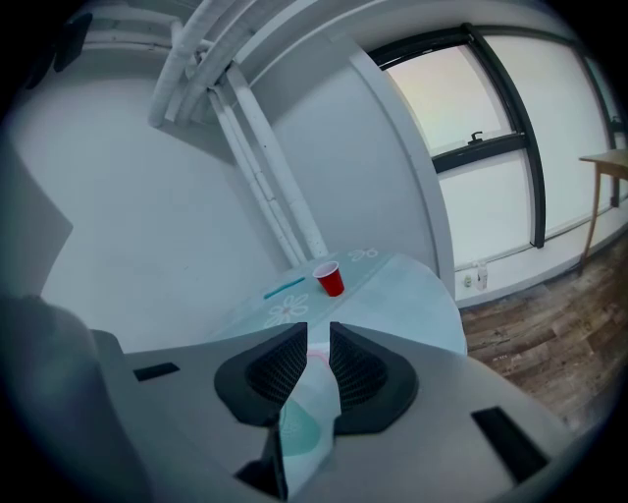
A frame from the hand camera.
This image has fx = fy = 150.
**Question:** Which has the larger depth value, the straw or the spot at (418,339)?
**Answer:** straw

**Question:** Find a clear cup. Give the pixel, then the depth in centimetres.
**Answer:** clear cup not found

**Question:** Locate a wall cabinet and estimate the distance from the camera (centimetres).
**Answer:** can't see any wall cabinet

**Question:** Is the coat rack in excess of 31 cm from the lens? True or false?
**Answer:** not visible

